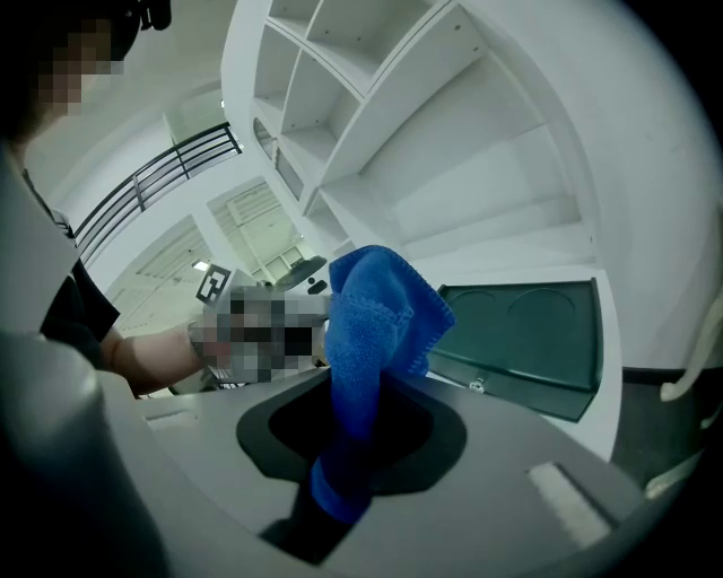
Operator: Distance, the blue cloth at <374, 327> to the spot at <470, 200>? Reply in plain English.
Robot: The distance of the blue cloth at <374, 327> from the spot at <470, 200> is about 0.63 meters.
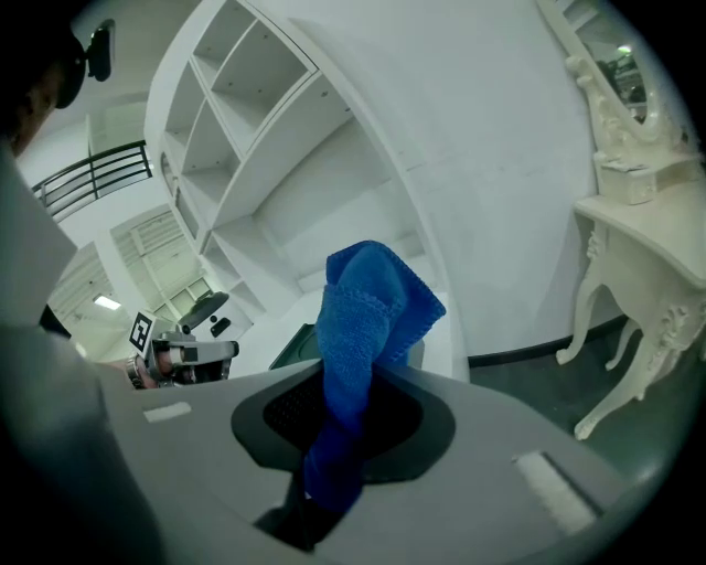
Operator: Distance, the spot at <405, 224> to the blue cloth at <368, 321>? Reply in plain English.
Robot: The distance of the spot at <405, 224> from the blue cloth at <368, 321> is about 0.53 meters.
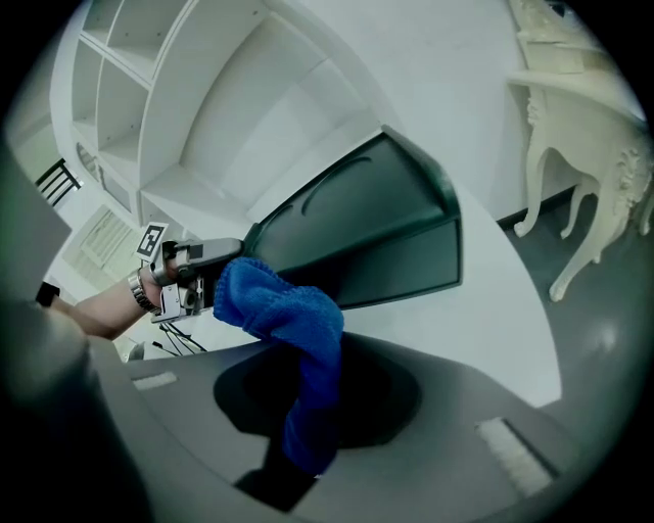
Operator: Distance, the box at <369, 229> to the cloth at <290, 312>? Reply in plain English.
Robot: The distance of the box at <369, 229> from the cloth at <290, 312> is about 0.06 meters.
